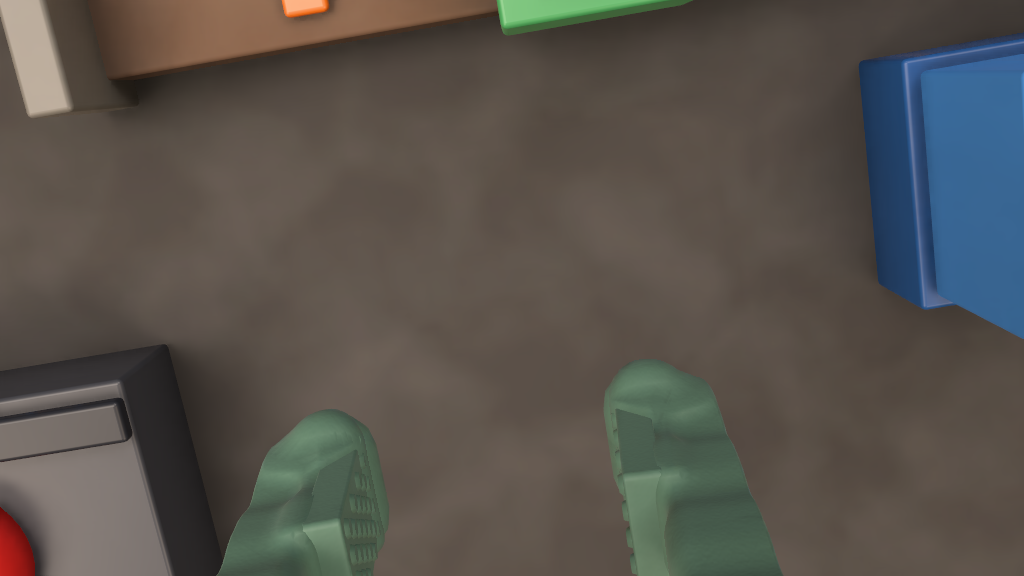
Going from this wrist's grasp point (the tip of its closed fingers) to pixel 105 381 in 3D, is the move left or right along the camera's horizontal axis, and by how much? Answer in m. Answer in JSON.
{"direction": "left", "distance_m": 0.145}

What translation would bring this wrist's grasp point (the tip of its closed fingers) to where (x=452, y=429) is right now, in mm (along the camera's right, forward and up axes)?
(-22, 235, -30)

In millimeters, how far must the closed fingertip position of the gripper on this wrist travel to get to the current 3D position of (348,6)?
224

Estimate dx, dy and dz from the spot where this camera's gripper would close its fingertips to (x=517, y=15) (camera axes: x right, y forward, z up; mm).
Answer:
(5, 124, 113)

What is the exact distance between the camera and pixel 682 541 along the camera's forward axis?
11.6 centimetres

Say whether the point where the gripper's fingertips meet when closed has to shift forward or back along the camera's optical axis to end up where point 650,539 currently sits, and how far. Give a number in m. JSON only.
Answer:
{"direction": "back", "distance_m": 0.036}

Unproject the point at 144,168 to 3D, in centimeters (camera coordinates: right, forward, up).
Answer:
(-14.6, 38.3, 4.7)

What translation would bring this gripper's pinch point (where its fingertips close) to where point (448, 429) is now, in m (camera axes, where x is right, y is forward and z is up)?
(-0.024, 0.235, -0.030)

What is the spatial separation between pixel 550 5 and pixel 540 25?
0.016 m

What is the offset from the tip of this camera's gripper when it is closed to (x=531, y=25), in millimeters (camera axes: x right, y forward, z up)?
(9, 128, 111)

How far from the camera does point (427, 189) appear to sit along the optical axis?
38.4cm

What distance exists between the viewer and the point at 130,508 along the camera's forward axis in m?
0.360

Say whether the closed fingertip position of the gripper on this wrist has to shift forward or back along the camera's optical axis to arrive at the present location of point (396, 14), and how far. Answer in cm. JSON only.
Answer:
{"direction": "forward", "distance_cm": 17.4}

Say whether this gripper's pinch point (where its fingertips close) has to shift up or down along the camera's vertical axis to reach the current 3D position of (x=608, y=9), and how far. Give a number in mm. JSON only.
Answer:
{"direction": "up", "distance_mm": 115}

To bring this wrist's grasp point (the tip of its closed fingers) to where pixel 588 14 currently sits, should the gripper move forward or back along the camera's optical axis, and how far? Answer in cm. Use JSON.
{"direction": "forward", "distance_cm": 12.5}

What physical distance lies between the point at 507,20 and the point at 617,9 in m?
0.034

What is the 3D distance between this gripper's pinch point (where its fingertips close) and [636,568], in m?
0.041

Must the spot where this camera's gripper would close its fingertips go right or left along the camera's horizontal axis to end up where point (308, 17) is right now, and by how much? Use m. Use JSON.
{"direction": "left", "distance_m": 0.070}

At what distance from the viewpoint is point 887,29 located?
14.58 inches
